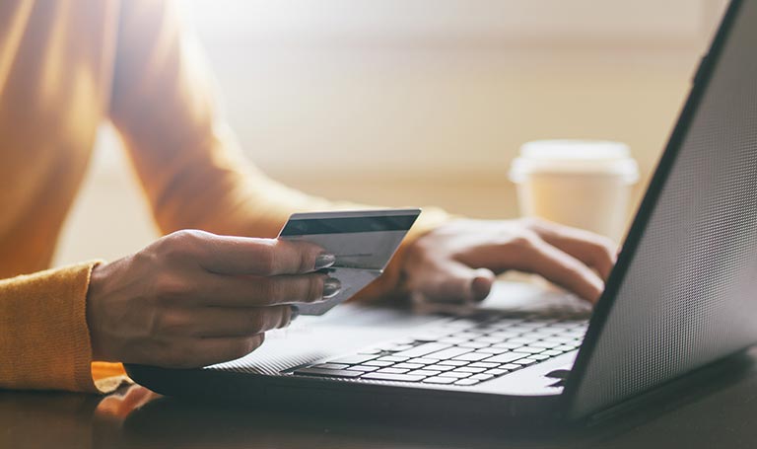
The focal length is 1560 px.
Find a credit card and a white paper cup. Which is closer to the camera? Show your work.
Credit card: pixel (351, 246), depth ≈ 80.0 cm
White paper cup: pixel (577, 184), depth ≈ 134.2 cm
Depths: 80.0 < 134.2
Closer: credit card
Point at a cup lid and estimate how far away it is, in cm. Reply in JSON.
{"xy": [575, 159], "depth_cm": 135.4}
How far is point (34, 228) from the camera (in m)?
1.300
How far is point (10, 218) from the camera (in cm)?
126.5
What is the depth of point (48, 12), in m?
1.266
